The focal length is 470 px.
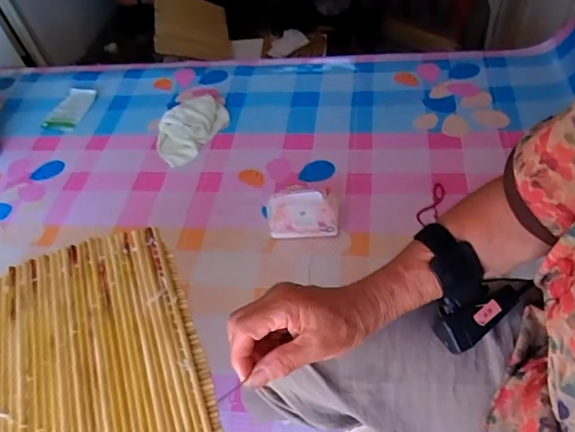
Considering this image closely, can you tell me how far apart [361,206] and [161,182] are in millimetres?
477

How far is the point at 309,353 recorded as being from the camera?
1.132ft

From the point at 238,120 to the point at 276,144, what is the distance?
0.148 metres

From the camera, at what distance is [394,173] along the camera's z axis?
3.405 feet

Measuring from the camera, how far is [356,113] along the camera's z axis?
1.188 m

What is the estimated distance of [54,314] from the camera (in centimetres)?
64.1

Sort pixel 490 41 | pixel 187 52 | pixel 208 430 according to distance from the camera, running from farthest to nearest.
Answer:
pixel 187 52, pixel 490 41, pixel 208 430

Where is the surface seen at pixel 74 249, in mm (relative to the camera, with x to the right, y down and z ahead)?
(-313, 48, 703)

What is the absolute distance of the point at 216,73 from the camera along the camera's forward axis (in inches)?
51.90

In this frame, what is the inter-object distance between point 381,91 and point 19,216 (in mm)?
925

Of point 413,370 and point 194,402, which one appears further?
point 194,402

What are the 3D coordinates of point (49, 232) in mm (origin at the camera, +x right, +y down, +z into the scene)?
(-543, 37, 1095)

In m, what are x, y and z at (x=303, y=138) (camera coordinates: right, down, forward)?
(0.040, -0.193, 1.166)

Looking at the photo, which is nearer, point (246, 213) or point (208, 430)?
point (208, 430)

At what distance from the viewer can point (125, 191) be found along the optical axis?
3.723 ft

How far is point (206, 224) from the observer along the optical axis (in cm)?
111.5

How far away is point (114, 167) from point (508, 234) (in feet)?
3.454

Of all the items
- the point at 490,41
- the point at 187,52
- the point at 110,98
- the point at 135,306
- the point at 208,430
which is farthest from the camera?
the point at 187,52

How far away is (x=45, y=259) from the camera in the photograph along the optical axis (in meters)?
0.693

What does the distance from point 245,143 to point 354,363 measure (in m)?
0.844

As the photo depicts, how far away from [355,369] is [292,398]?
0.227 feet

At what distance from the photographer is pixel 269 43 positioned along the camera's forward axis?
216.9cm

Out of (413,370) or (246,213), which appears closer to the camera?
(413,370)
